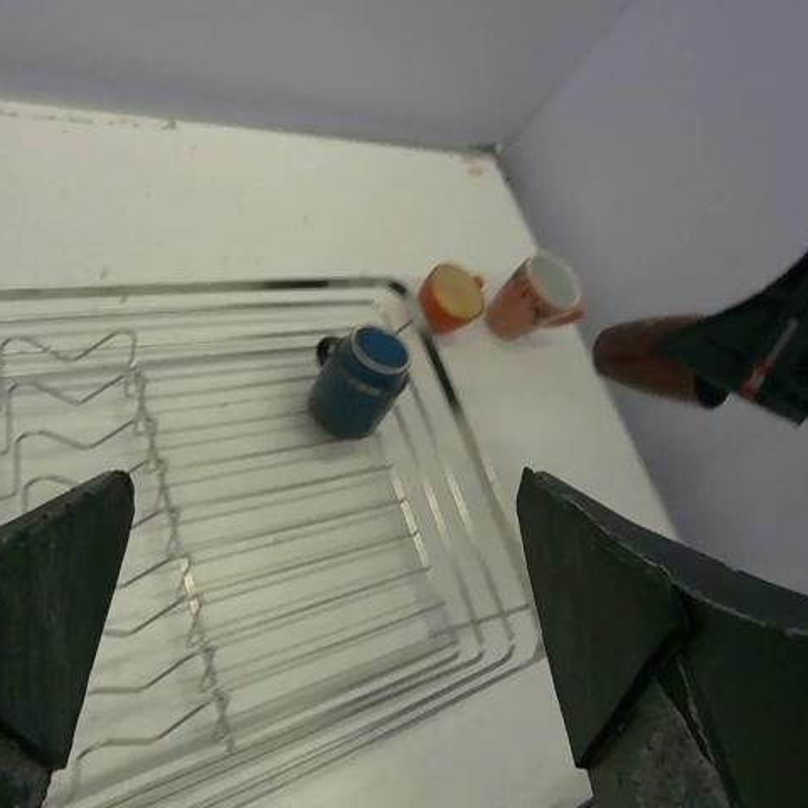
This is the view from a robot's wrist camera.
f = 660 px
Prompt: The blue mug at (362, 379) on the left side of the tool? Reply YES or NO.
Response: NO

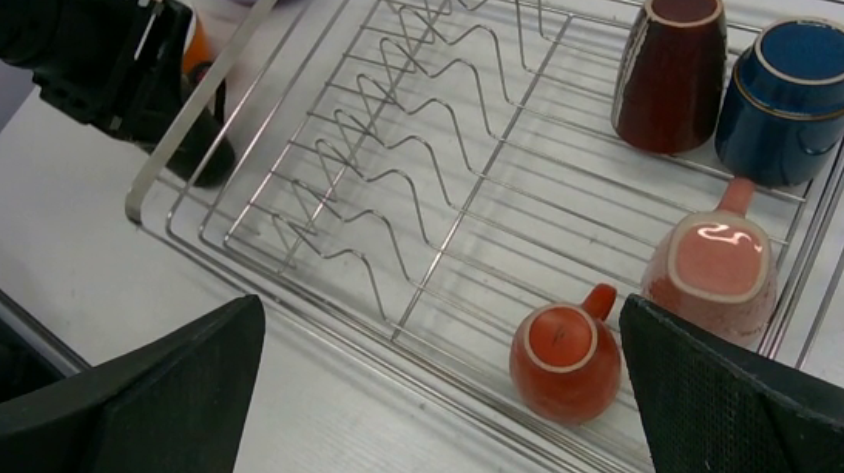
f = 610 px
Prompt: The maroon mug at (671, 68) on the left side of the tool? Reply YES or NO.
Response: NO

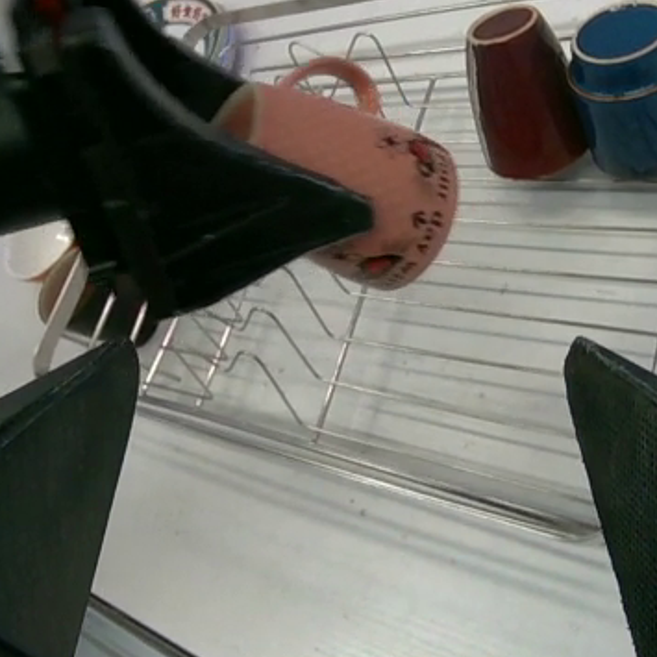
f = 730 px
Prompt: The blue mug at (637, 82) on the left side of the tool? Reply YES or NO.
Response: NO

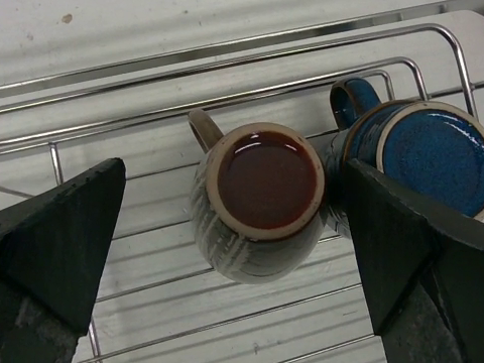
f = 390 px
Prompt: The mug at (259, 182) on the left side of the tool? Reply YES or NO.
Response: NO

